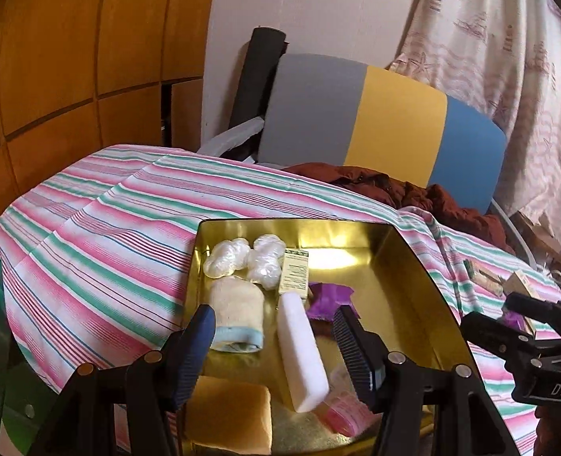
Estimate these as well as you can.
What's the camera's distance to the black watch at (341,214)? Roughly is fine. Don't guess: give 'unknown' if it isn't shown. unknown
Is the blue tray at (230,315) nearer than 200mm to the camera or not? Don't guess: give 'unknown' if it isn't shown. unknown
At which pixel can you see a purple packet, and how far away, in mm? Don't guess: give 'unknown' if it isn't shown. (327,300), 247mm
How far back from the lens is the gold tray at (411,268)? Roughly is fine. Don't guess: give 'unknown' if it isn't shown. About 292mm.
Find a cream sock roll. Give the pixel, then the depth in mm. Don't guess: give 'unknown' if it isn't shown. (236,316), 203mm
